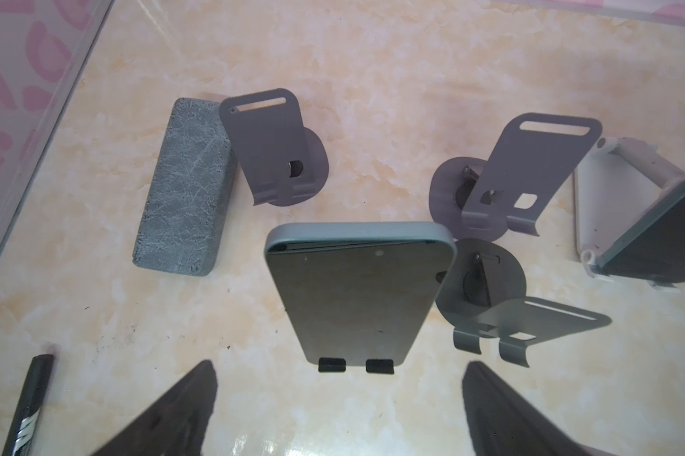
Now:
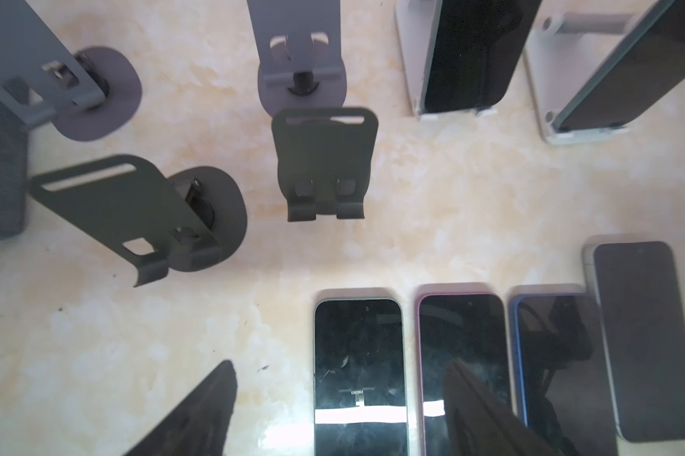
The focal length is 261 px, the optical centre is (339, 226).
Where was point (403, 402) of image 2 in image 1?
out of view
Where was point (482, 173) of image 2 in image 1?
[642, 341]
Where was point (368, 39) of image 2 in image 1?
hidden
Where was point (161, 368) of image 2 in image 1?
[300, 431]
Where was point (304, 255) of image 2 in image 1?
[445, 367]
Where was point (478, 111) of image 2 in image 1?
[656, 283]
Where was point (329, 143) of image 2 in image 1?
[544, 319]
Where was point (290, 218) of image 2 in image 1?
[455, 343]
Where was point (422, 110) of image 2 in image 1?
[597, 268]
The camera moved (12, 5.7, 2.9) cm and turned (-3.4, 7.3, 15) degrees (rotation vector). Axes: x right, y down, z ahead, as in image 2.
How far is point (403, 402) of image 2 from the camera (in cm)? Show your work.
In image 1: out of view, so can't triangulate
Depth by eye ≈ 20.8 cm
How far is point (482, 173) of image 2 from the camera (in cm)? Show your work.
In image 1: (642, 341)
Lens distortion: small, but non-square pixels can throw off triangulation
Depth by eye ≈ 23.8 cm
